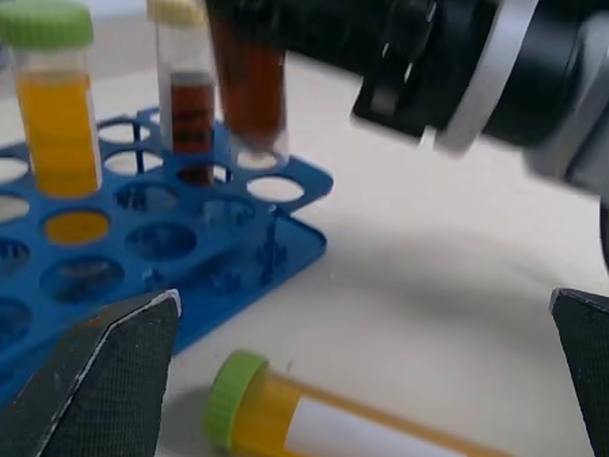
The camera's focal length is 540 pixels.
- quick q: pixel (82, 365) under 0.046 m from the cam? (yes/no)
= no
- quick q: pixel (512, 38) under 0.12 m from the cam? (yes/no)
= no
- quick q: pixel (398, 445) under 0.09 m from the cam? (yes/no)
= no
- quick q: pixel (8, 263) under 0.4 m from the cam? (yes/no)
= yes
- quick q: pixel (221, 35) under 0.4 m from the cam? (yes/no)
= yes
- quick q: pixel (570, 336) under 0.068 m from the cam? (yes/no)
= no
